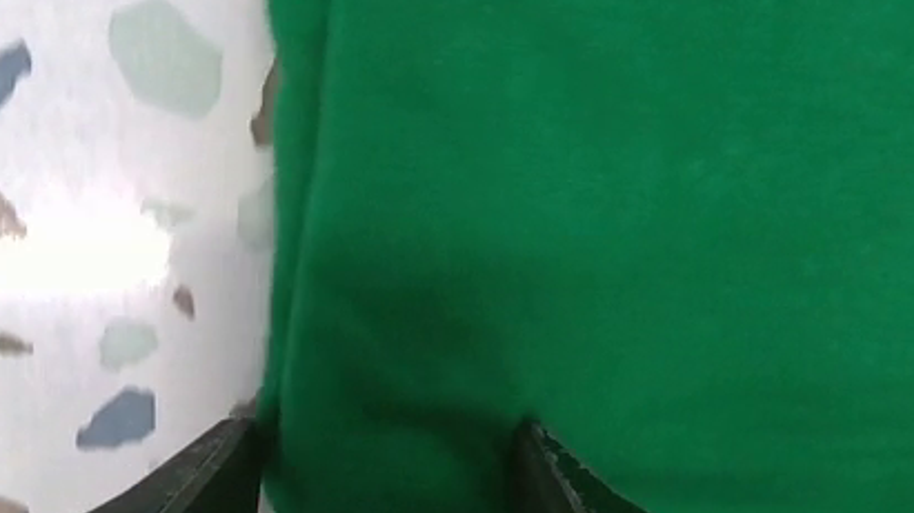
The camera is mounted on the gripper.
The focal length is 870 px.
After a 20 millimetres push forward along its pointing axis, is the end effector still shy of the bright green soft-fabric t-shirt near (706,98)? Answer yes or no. yes
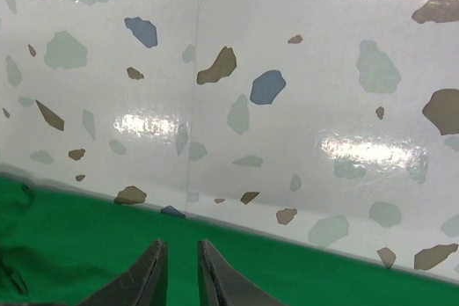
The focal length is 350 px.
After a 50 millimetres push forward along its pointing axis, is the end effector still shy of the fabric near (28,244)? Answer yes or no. no
